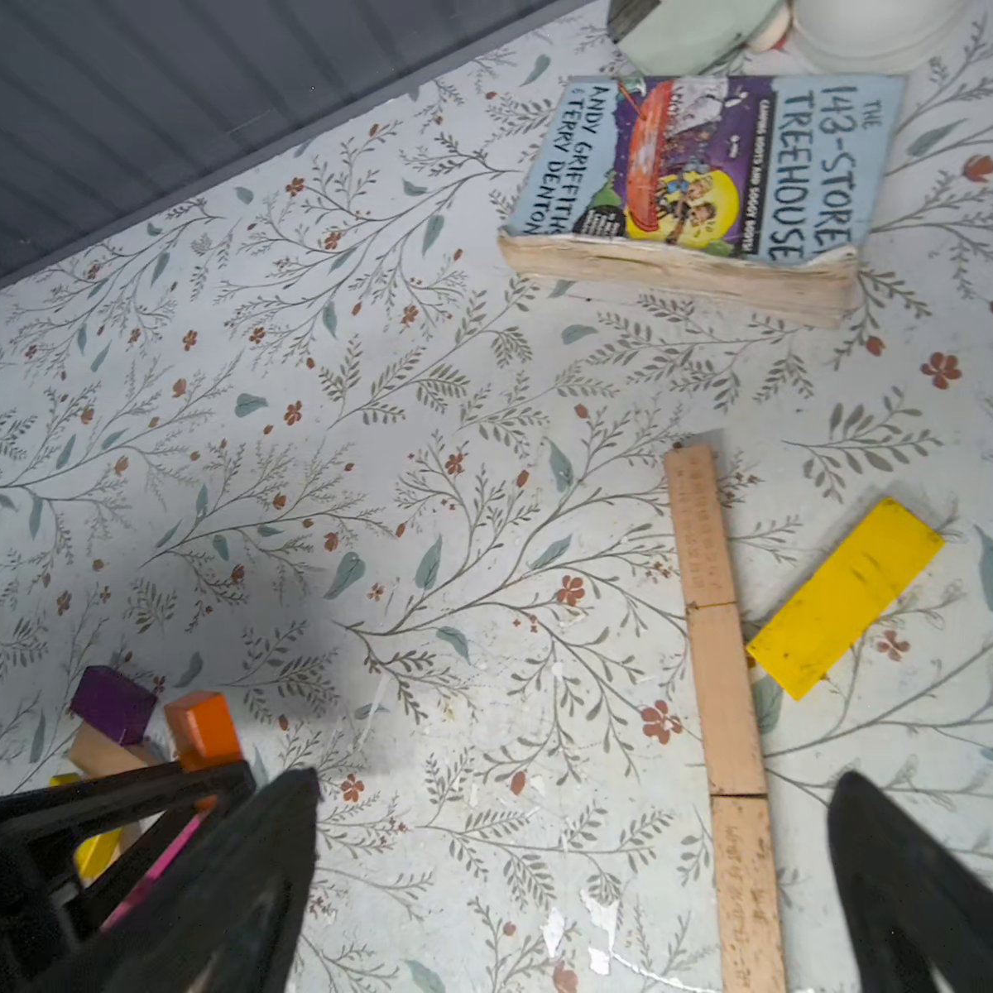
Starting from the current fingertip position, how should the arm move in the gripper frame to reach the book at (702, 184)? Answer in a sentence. 2.6 inches to the right, 3.5 inches up and 10.9 inches forward to get there.
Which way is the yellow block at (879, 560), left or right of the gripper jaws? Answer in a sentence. Pretty sure it's right.
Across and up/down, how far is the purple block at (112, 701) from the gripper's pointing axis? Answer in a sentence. Aligning the claw with the purple block at (112, 701) in the gripper frame takes 12.3 inches to the left and 7.8 inches down.
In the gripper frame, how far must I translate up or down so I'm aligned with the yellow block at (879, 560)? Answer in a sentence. The up/down offset of the yellow block at (879, 560) from the tool axis, in the end effector's frame, is 1.9 inches down.
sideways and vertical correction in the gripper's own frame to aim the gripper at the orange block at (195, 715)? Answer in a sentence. Aligning the claw with the orange block at (195, 715) in the gripper's own frame takes 6.2 inches to the left and 3.7 inches down.
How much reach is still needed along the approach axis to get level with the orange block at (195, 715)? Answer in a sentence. It's 4.0 inches.
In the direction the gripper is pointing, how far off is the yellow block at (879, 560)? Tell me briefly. Around 5.7 inches to go.
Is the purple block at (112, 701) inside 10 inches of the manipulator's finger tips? no
